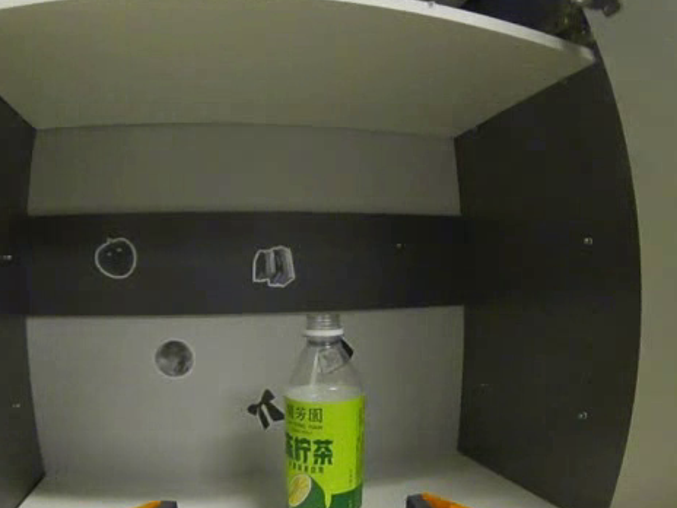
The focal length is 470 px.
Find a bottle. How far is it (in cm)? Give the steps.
Position in the image: (324, 397)
Edge pixels: (285, 430), (364, 430)
Size in pixels = 364 − 285 = 79 px
Real size ≈ 5.8 cm
Depth = focal length × real size / size in pixels = 470 × 5.8 / 79 = 34.5 cm
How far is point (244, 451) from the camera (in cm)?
47.3
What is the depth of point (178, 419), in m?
0.46
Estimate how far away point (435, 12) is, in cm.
25.8
